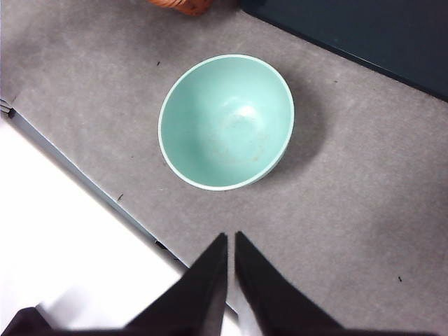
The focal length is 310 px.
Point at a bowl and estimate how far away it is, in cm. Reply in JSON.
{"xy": [226, 119], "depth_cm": 31.9}
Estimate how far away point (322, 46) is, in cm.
31.1
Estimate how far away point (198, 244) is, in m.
0.304
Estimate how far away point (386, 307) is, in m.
0.249
